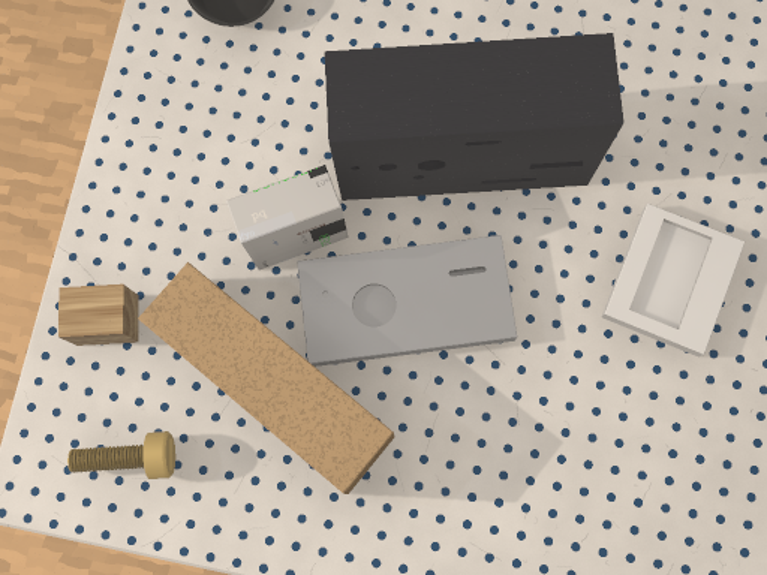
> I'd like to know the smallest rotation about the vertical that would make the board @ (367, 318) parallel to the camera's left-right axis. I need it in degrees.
7
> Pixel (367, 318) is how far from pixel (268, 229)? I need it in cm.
9.7
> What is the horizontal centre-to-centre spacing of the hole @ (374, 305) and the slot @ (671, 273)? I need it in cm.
20.3
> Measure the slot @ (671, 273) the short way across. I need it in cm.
3.5
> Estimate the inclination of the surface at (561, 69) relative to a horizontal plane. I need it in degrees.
0
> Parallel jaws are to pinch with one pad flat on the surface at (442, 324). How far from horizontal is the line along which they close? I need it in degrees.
90
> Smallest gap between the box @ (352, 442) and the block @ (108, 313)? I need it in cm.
1.4
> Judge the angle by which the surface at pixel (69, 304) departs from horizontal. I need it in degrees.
0
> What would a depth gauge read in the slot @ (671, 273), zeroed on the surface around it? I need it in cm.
0.6
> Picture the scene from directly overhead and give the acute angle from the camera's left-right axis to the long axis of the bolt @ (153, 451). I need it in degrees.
4
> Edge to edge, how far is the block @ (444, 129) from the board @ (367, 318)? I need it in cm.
3.6
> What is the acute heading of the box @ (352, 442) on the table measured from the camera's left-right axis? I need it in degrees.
40
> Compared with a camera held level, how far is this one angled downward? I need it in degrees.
78
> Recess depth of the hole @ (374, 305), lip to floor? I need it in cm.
0.4
